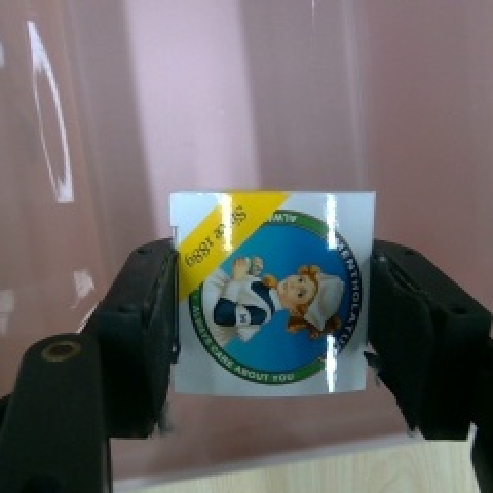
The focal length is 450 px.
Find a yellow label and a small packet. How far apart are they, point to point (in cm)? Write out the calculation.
Yellow label: pixel (237, 218), depth ≈ 9.8 cm
Small packet: pixel (272, 247), depth ≈ 9.8 cm
Difference across the image ≈ 1.0 cm
Depth difference = 9.8 - 9.8 = 0.0 cm
Distance = √(difference across the image² + depth difference²) = √(1.0² + 0.0²) = 1.0 cm
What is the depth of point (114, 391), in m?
0.074
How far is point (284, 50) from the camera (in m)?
0.220
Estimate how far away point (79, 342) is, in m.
0.070
